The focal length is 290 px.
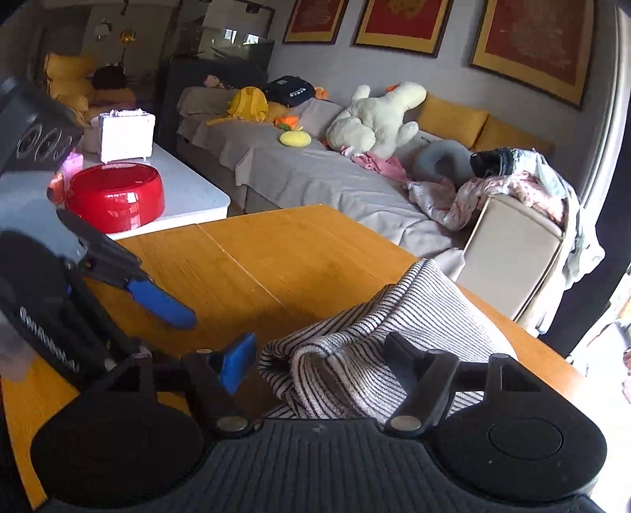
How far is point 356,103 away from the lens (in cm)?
150.6

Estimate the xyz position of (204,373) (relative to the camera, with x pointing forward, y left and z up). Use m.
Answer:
(0.079, 0.034, -0.031)

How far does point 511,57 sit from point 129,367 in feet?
6.14

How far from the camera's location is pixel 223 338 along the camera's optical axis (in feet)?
0.74

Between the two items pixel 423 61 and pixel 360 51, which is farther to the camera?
pixel 360 51

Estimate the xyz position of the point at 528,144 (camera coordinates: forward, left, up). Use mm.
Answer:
(1096, -1045, 612)

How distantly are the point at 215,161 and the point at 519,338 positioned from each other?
1.75 metres

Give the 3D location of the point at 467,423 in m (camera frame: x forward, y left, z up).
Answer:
(0.052, -0.032, -0.034)

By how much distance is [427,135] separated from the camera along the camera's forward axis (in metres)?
1.30

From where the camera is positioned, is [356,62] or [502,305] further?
[356,62]

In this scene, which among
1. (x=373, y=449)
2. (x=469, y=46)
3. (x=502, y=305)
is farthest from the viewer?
(x=469, y=46)

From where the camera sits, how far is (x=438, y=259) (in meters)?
0.78

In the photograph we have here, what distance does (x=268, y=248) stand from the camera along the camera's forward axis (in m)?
0.36

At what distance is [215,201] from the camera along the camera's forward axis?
0.72m

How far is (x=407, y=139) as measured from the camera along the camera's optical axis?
4.285ft

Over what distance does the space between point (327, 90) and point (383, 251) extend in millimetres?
2012

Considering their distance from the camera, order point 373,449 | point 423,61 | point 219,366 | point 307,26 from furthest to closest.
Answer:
point 307,26, point 423,61, point 219,366, point 373,449

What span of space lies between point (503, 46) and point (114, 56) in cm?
353.5

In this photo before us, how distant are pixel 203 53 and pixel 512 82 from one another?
2514 mm

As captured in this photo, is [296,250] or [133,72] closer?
[296,250]

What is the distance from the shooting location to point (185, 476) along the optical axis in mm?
39

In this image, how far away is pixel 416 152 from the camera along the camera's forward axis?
131.0 cm

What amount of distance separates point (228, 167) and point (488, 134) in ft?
4.62
